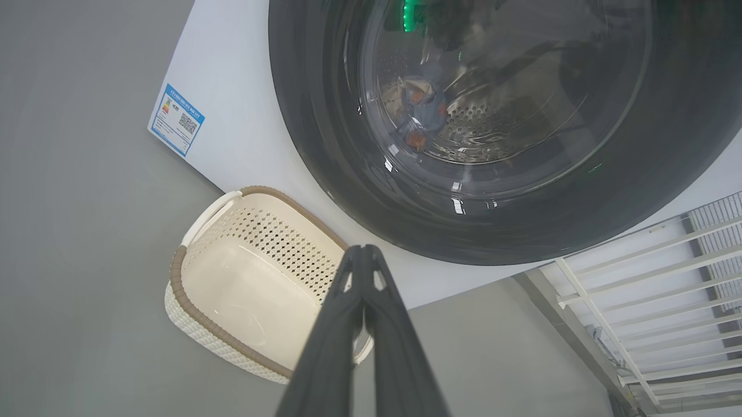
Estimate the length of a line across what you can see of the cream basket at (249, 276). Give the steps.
Actual span: about 23.3 cm
Edges: (216, 353), (285, 194)
Span in pixels = sqrt((285 - 216)^2 + (353 - 194)^2) = 173 px
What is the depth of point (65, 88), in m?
0.414
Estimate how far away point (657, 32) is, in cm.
23.3
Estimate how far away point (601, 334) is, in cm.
151.1
